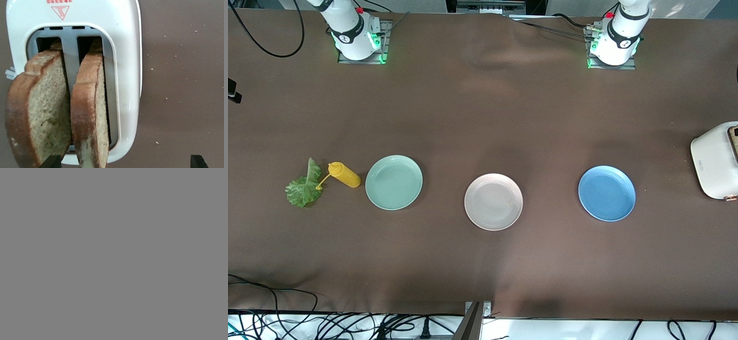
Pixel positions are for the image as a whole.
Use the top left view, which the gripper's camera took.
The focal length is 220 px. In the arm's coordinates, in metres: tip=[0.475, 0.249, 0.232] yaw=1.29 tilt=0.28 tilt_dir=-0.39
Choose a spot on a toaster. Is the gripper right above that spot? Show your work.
Toaster: at (127, 18)
Spot straight below the gripper: (133, 107)
Gap right in the picture ≈ -0.002 m
Gap up in the picture ≈ 0.094 m
Picture right, in the arm's axes = (cos(yaw), sin(yaw)) = (cos(1.29), sin(1.29)) = (0.277, 0.961)
Picture up, in the arm's axes = (-sin(yaw), cos(yaw)) = (-0.961, 0.277)
Move = gap right * picture right + gap up * picture up = -0.002 * (0.277, 0.961) + 0.094 * (-0.961, 0.277) = (-0.091, 0.024) m
Goal = tip + move = (0.475, 0.249) + (-0.091, 0.024) = (0.384, 0.273) m
Length of the move = sqrt((-0.091)^2 + 0.024^2) = 0.094 m
Lined up (within 0.02 m)? 0.094 >= 0.02, so no
